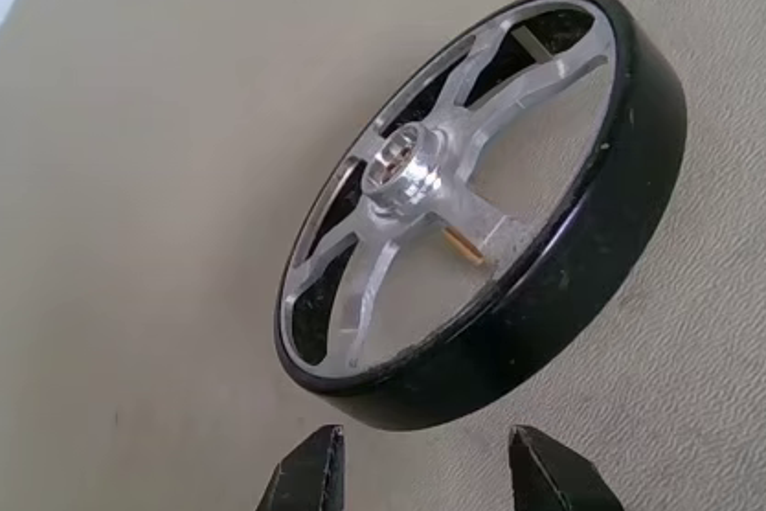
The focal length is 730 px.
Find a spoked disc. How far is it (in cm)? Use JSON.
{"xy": [542, 265], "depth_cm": 10.5}
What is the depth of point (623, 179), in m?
0.11
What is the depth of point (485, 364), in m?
0.12
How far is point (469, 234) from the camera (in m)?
0.13
